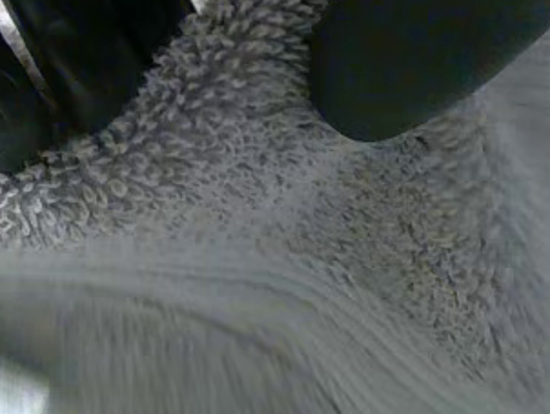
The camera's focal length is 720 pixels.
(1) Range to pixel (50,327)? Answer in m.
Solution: 0.535 m from the camera.
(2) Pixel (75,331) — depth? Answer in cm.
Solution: Its depth is about 53.8 cm.
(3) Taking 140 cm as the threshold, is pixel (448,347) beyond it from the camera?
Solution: nope
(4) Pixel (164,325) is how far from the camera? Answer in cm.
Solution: Its depth is about 54.8 cm.
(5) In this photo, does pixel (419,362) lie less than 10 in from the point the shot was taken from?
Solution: nope
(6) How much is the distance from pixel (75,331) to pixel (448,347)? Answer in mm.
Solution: I get 286 mm.
